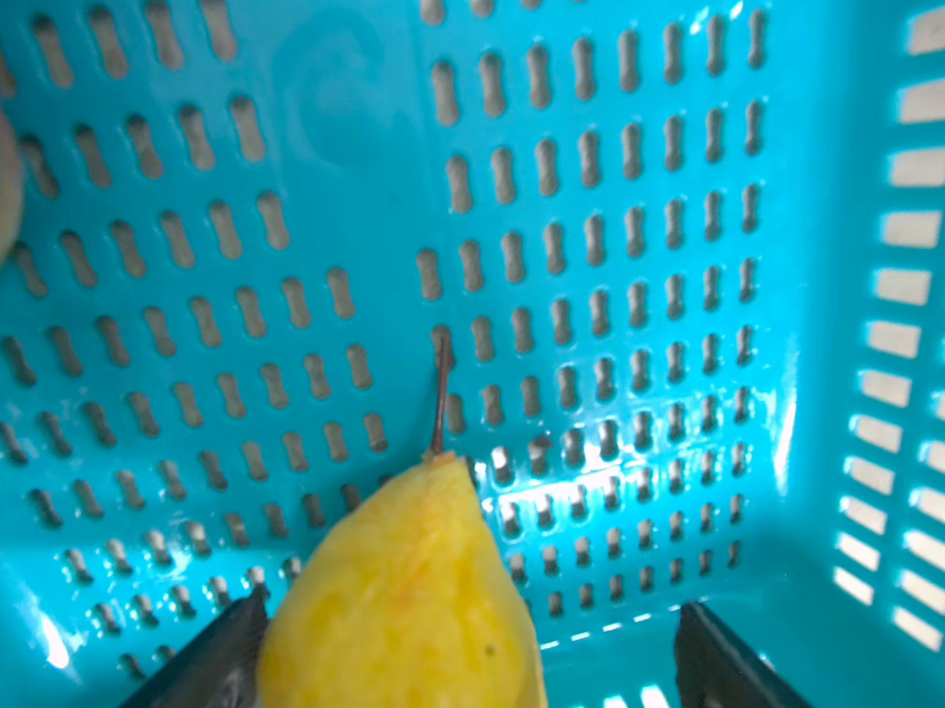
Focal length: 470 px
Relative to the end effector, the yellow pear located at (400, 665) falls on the left.
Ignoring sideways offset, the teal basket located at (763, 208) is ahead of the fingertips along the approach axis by 4.5 cm.
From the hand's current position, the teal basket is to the right.
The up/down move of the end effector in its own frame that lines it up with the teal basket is 7.0 cm up.
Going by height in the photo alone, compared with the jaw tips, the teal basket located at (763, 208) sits higher.
